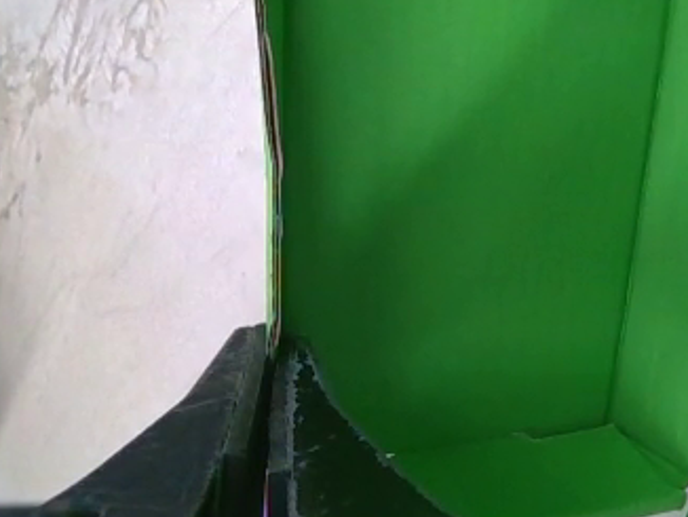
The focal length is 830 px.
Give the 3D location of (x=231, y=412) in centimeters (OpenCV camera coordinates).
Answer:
(-1.4, 1.9, 10.3)

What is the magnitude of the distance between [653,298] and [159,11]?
209 mm

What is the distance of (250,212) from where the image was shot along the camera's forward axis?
28.5cm

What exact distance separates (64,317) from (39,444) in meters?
0.072

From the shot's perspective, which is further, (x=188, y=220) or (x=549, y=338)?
(x=188, y=220)

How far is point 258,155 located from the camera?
27.9 centimetres

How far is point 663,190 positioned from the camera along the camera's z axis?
0.530 ft

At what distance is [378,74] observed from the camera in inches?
5.45

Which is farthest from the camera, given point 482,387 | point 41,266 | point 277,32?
point 41,266

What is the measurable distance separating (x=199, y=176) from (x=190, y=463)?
22.0 centimetres

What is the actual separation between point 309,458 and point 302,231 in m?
0.061

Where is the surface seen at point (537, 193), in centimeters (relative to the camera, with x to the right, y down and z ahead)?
(3.7, -1.3, 15.7)

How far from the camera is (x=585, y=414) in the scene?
18.0 cm

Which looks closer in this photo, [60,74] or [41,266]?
[60,74]

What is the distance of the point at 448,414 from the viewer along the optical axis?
0.169m

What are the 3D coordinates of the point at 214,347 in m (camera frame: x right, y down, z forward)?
(-0.048, 0.033, 0.307)

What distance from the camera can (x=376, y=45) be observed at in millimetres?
136

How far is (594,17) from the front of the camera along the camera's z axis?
14.8cm

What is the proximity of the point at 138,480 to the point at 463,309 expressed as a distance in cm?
9.1

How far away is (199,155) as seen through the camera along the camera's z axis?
296 millimetres

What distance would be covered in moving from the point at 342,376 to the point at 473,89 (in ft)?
0.192

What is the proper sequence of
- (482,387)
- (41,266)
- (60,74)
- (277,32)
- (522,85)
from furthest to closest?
(41,266) → (60,74) → (482,387) → (522,85) → (277,32)

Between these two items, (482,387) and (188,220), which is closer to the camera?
(482,387)
